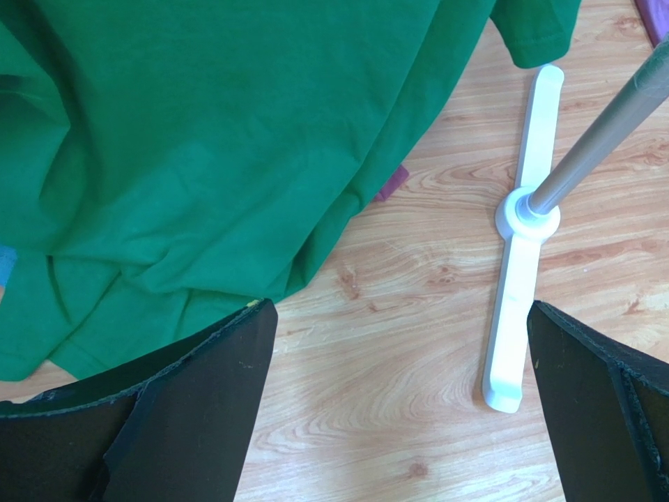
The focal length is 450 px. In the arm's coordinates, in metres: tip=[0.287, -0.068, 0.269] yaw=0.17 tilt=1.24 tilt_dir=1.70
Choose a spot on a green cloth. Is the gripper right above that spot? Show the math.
Green cloth: at (185, 131)
Where the gripper would land: (363, 383)
Error right in the picture: about -0.131 m
Error up in the picture: about 0.147 m
Picture right, in the arm's axes = (cos(yaw), sin(yaw)) = (cos(0.17), sin(0.17)) = (0.986, 0.169)
Picture up, in the arm's axes = (-sin(yaw), cos(yaw)) = (-0.169, 0.986)
Move = error right * picture right + error up * picture up = -0.131 * (0.986, 0.169) + 0.147 * (-0.169, 0.986) = (-0.154, 0.123) m
Target = tip + move = (0.287, -0.068) + (-0.154, 0.123) = (0.133, 0.055) m
Length of the move = sqrt((-0.154)^2 + 0.123^2) = 0.197 m
Lined up (within 0.02 m)? 0.197 >= 0.02, so no
